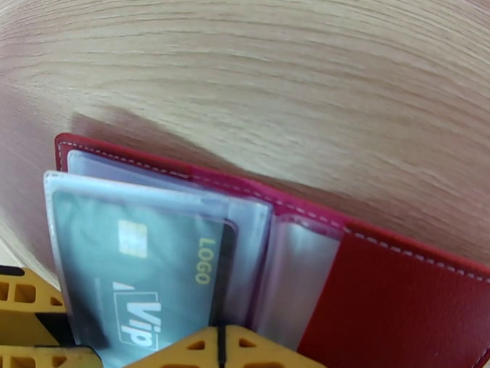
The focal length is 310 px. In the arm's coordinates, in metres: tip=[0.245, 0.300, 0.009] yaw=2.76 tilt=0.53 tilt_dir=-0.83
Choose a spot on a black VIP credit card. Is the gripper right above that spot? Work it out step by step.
Black VIP credit card: at (145, 269)
Going straight down, the gripper lands at: (234, 329)
Offset right in the picture ~ -0.022 m
Offset up in the picture ~ 0.026 m
Picture right, in the arm's axes = (cos(yaw), sin(yaw)) = (cos(2.76), sin(2.76)) = (-0.928, 0.372)
Picture up, in the arm's axes = (-sin(yaw), cos(yaw)) = (-0.372, -0.928)
Move = offset right * picture right + offset up * picture up = -0.022 * (-0.928, 0.372) + 0.026 * (-0.372, -0.928) = (0.011, -0.032) m
Target = tip + move = (0.245, 0.300) + (0.011, -0.032) = (0.256, 0.268) m
Distance to move = sqrt(0.011**2 + (-0.032)**2) = 0.034 m
Lined up (within 0.02 m)? 0.034 >= 0.02, so no
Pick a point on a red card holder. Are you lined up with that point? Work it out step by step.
Red card holder: at (402, 327)
Going straight down, the gripper lands at: (234, 329)
Offset right in the picture ~ 0.052 m
Offset up in the picture ~ 0.018 m
Picture right, in the arm's axes = (cos(yaw), sin(yaw)) = (cos(2.76), sin(2.76)) = (-0.928, 0.372)
Picture up, in the arm's axes = (-sin(yaw), cos(yaw)) = (-0.372, -0.928)
Move = offset right * picture right + offset up * picture up = 0.052 * (-0.928, 0.372) + 0.018 * (-0.372, -0.928) = (-0.055, 0.003) m
Target = tip + move = (0.245, 0.300) + (-0.055, 0.003) = (0.190, 0.303) m
Distance to move = sqrt((-0.055)**2 + 0.003**2) = 0.055 m
Lined up (within 0.02 m)? 0.055 >= 0.02, so no
